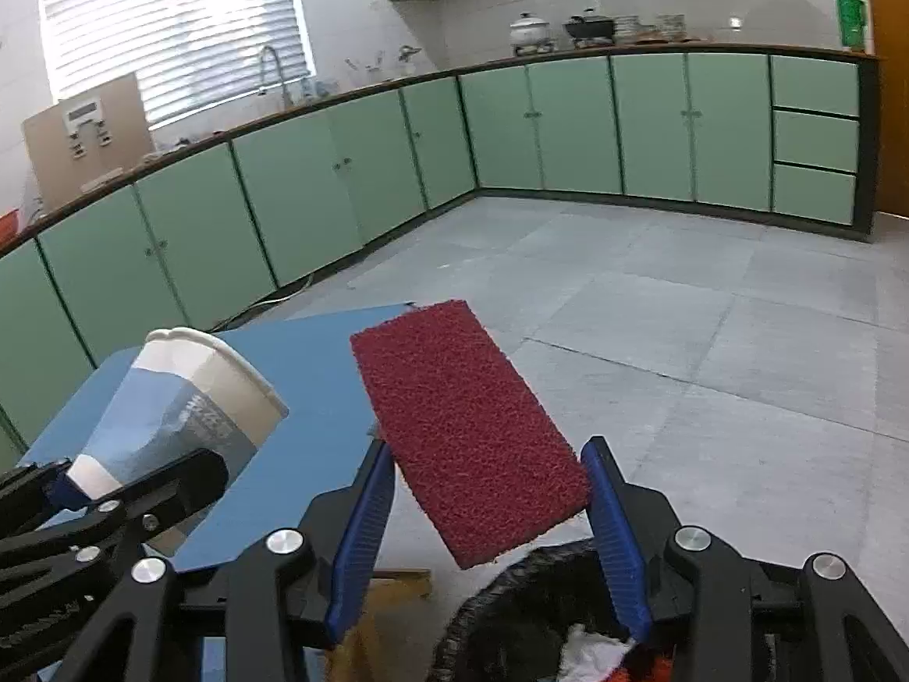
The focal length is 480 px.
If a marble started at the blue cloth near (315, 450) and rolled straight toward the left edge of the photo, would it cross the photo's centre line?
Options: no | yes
no
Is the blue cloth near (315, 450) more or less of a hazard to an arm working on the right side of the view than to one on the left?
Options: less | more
less
